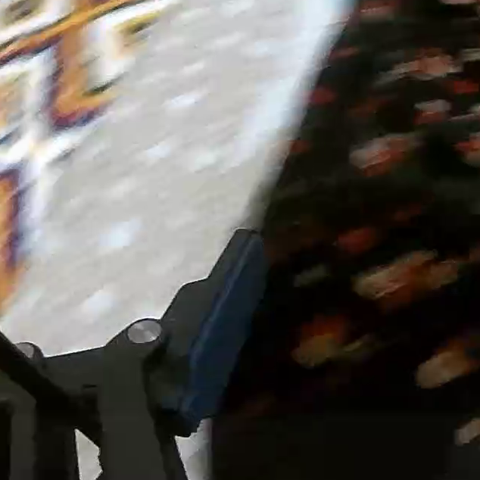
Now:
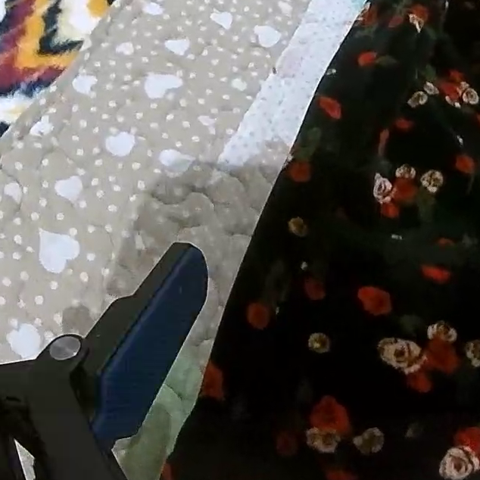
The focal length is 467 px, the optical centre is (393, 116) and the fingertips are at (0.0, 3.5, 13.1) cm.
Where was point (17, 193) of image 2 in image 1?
[82, 203]
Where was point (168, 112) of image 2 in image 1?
[194, 121]
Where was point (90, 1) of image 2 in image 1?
[121, 46]
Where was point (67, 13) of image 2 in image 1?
[102, 58]
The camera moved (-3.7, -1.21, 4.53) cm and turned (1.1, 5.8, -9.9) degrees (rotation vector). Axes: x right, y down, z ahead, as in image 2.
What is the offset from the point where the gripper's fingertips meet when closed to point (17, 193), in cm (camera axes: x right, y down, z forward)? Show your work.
Same point in image 1: (82, 203)
Lens distortion: too large to triangulate
Depth by eye ≈ 13.8 cm
Right of the camera ≈ -14.8 cm
Down from the camera ≈ 3.0 cm
Offset = (right, down, depth) - fingertips = (-14.8, 3.0, 13.8) - (0.0, 3.5, 13.1) = (-14.8, -0.5, 0.7) cm
If I closed now, would that point be between the fingertips? no
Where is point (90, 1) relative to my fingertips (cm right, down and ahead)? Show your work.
Same point in image 1: (121, 46)
Lens distortion: too large to triangulate
Depth by eye ≈ 21.9 cm
Right of the camera ≈ -17.2 cm
Down from the camera ≈ -6.5 cm
Offset = (right, down, depth) - fingertips = (-17.2, -6.5, 21.9) - (0.0, 3.5, 13.1) = (-17.2, -10.0, 8.8) cm
If I closed now, would that point be between the fingertips? no
